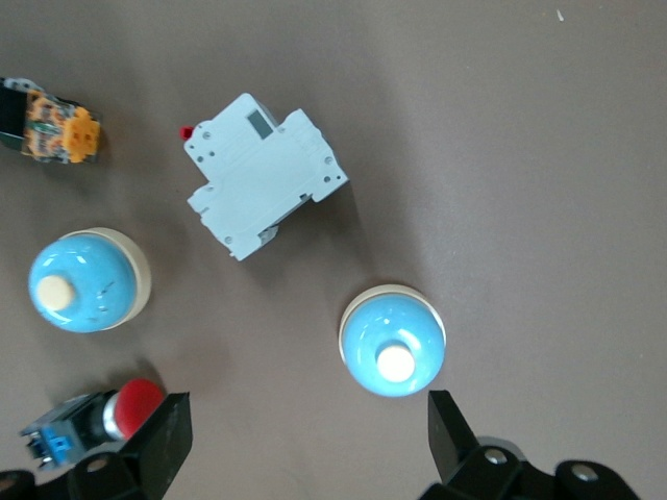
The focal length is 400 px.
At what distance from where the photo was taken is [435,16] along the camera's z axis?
0.721ft

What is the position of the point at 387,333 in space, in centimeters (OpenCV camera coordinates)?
(2.8, 4.4, 21.8)

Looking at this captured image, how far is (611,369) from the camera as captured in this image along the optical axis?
0.804 feet

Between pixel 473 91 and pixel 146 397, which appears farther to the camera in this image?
pixel 146 397

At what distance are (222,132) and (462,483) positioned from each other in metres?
0.182

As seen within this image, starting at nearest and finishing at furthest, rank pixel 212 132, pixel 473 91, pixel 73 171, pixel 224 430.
pixel 212 132 < pixel 473 91 < pixel 73 171 < pixel 224 430

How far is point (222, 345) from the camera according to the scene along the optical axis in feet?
0.855

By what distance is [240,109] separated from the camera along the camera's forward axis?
7.95 inches

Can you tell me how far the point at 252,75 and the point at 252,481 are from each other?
26.4 centimetres

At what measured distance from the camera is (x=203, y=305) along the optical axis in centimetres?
25.7

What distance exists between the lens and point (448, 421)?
0.124 m

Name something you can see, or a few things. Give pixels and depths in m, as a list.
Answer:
- red push-button (119,411): 0.235 m
- grey breaker (266,173): 0.206 m

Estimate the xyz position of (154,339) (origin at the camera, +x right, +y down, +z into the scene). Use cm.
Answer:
(-11.9, 5.8, 26.4)

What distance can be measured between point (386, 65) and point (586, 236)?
0.500 ft

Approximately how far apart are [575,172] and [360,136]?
0.409ft

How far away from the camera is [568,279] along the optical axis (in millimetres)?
238

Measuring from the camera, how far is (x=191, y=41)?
231 millimetres

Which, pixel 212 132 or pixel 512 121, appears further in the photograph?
pixel 512 121
